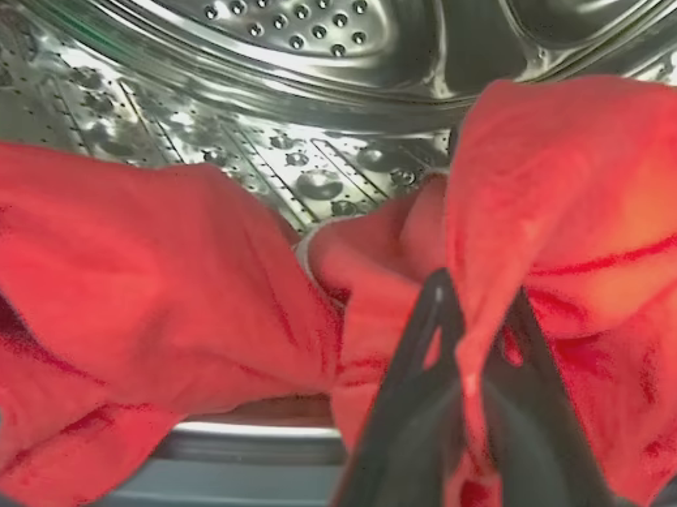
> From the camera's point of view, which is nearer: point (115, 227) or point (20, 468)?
point (115, 227)
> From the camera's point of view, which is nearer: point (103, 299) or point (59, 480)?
point (103, 299)
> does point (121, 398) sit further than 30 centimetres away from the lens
No
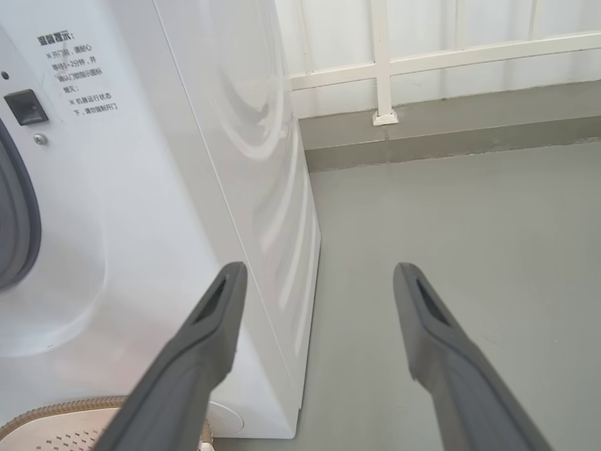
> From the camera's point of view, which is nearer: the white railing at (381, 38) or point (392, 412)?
point (392, 412)
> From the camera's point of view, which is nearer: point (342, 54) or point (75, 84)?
point (75, 84)
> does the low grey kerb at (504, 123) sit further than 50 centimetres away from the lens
Yes
